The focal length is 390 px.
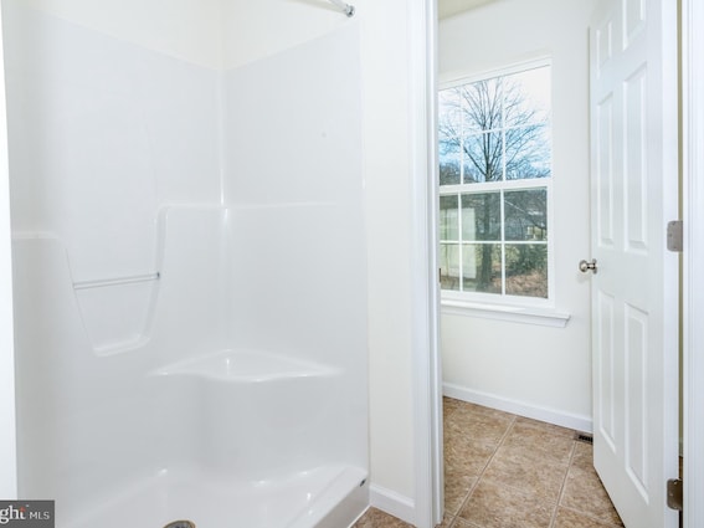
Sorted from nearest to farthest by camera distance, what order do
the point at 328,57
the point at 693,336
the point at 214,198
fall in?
the point at 693,336 < the point at 328,57 < the point at 214,198

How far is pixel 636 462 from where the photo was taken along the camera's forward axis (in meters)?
1.26

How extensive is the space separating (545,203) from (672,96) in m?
1.30

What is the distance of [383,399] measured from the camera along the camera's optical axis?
1.51 m

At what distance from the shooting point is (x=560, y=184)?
7.03ft

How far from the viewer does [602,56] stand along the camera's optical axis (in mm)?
1525

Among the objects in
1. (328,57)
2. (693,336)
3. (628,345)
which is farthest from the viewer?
(328,57)

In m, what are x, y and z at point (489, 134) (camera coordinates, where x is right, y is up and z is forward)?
(0.90, 0.84, 2.48)

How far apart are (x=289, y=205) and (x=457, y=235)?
1.32 meters

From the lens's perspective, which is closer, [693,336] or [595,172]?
[693,336]

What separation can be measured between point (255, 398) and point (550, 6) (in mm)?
2535

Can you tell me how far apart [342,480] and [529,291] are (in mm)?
1588

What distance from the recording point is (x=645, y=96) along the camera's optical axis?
1140 mm

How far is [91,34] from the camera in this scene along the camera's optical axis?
1492 mm

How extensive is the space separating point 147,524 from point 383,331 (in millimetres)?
1109

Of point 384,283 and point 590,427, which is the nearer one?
point 384,283

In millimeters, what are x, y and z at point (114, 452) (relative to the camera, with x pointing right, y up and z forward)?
(-903, -720, 1506)

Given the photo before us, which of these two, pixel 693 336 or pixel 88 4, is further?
pixel 88 4

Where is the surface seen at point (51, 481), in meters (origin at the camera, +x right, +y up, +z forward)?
(-1.01, -0.73, 1.33)

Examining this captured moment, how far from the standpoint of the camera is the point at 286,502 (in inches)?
58.9

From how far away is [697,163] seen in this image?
921 millimetres

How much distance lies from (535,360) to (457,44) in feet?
6.71

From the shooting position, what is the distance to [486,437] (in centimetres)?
205
